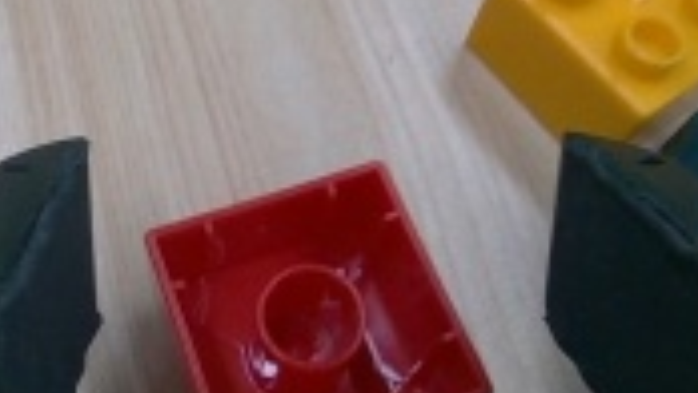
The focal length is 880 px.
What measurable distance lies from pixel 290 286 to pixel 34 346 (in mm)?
33

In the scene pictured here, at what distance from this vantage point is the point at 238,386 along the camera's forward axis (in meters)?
0.12

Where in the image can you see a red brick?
(318, 322)

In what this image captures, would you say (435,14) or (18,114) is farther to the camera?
(435,14)

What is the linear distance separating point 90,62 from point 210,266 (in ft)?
0.16

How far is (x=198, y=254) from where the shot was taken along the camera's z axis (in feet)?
0.33

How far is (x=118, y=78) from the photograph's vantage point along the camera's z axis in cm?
13.7

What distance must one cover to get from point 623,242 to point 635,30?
0.185ft

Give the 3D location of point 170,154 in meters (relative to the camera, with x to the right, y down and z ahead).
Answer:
(-0.028, -0.007, 0.133)

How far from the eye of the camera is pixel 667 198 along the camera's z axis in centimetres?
8.4

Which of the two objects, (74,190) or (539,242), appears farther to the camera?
(539,242)

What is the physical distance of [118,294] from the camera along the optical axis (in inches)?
4.81

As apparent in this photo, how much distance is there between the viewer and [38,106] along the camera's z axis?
5.21 inches

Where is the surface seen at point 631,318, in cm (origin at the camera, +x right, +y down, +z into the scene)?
(2.6, 1.1, 8.5)

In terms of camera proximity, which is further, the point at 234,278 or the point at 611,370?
the point at 234,278

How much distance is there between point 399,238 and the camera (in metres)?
0.10

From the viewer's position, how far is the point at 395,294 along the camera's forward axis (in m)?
0.12

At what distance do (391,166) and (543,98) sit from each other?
27mm

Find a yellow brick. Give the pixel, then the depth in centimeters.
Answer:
[619, 18], 13.3 centimeters
